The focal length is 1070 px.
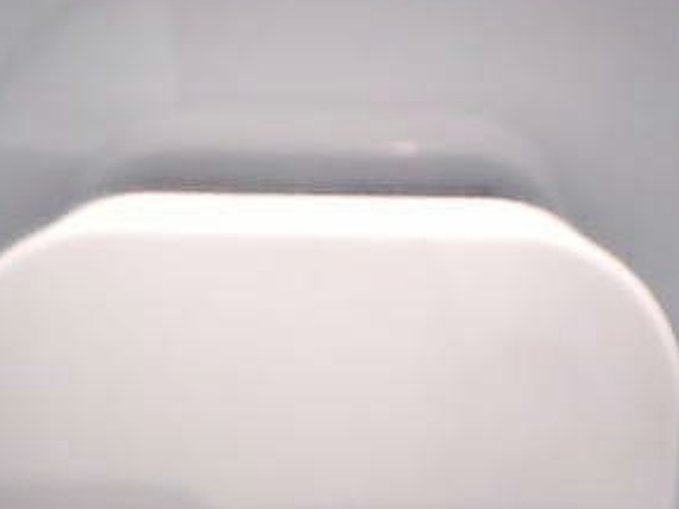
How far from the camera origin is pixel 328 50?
0.11m

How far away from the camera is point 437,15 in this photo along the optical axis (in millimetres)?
114

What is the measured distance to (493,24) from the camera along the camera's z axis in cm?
11.4

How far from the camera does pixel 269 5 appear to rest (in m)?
0.11
